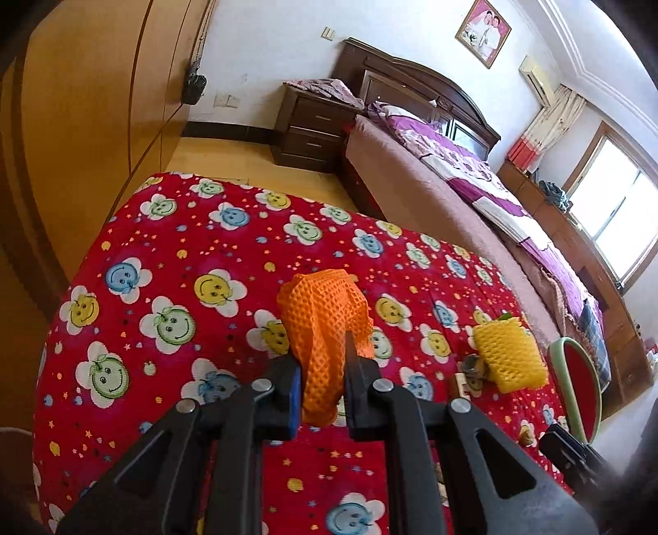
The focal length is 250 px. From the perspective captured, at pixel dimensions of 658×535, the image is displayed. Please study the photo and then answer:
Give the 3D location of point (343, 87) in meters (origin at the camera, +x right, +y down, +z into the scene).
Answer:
(0.112, -1.202, 1.323)

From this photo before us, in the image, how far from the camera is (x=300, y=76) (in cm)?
134.3

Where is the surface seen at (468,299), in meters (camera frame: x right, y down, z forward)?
(0.181, 0.035, 0.284)

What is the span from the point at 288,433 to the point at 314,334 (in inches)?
1.62

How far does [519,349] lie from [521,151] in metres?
3.559

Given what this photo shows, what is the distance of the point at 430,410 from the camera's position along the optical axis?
2.70 inches

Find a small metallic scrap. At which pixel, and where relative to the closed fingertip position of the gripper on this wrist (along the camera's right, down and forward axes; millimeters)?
(473, 366), offset (141, 56, 69)

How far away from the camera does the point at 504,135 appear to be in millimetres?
2173

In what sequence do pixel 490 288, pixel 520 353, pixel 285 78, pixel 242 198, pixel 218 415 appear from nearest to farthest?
pixel 218 415
pixel 520 353
pixel 242 198
pixel 490 288
pixel 285 78

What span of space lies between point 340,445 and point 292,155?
1.619 metres

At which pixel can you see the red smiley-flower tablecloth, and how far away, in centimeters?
[185,296], 15.7 centimeters

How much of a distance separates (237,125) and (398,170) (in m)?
1.175

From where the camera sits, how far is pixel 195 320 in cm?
14.9

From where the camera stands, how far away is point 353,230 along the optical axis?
0.280m

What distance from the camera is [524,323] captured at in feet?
0.996

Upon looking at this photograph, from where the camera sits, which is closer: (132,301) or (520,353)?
(132,301)

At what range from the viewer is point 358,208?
1.459 metres

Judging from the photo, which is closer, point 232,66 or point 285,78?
point 232,66

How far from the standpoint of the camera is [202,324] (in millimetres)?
150
